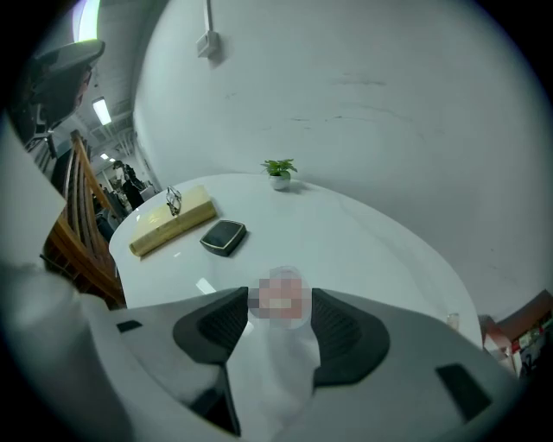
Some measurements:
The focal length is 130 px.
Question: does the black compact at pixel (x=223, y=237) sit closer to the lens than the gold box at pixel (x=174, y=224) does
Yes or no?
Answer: Yes

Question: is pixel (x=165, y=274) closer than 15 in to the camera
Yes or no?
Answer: Yes

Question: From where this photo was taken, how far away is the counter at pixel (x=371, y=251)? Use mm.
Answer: 173 mm.

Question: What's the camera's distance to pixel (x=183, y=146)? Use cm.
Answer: Roughly 74.1 cm.

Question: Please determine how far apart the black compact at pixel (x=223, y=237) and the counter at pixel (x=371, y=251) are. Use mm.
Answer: Roughly 242 mm in a straight line.

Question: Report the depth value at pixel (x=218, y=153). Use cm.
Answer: It's about 56.6 cm away.

